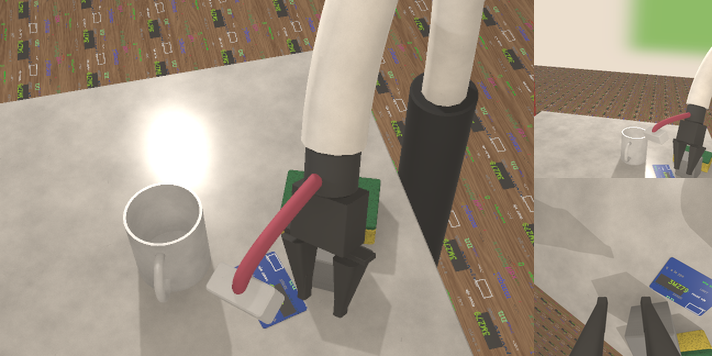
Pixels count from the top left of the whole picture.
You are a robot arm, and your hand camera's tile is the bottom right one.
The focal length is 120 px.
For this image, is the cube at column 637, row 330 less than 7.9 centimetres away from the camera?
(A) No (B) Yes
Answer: (A)
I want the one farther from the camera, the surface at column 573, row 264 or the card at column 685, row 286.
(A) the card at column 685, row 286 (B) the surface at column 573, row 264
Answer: (B)
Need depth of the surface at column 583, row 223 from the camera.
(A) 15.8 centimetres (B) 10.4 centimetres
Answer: (A)
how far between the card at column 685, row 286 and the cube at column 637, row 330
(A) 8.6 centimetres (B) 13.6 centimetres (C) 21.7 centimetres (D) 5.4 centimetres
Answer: (A)
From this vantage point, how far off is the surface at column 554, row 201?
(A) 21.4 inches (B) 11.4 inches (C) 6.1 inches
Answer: (C)
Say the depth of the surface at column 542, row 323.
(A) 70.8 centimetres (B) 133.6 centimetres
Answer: (B)
